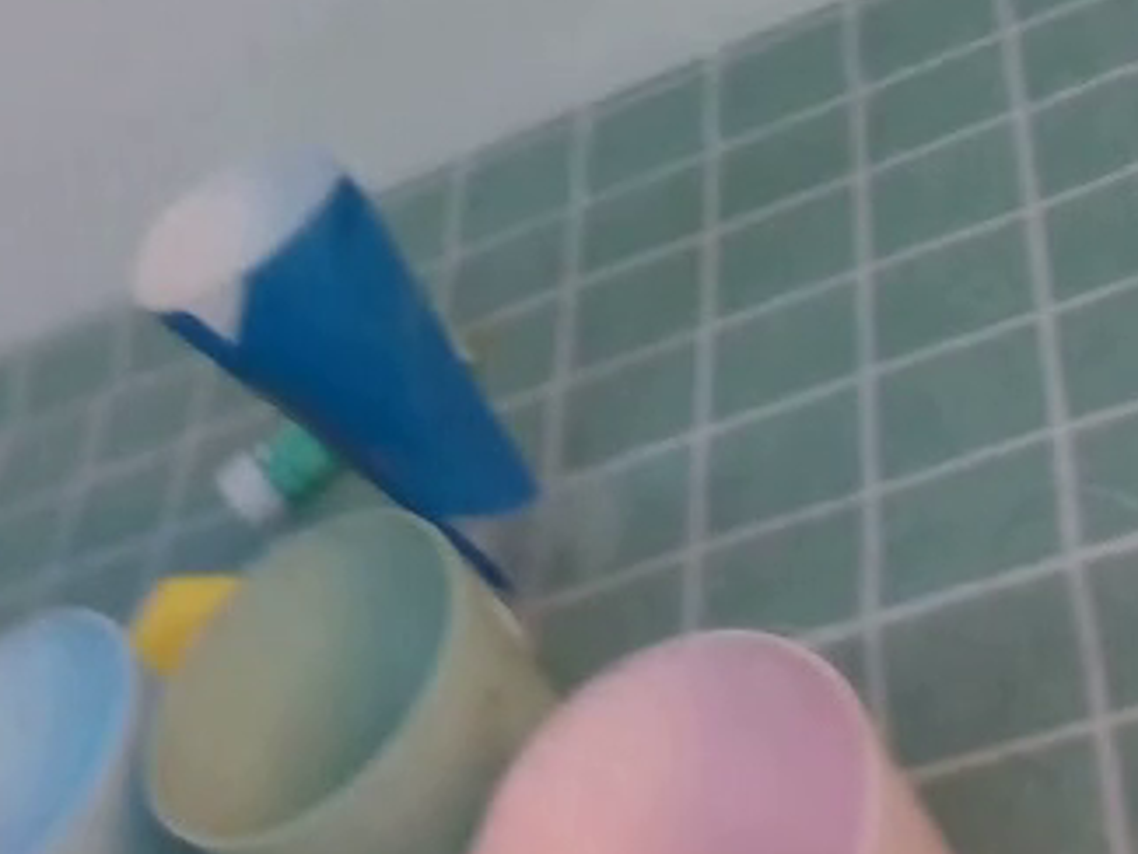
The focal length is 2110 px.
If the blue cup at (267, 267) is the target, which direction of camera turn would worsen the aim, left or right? right
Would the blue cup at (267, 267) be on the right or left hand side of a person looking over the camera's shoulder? left
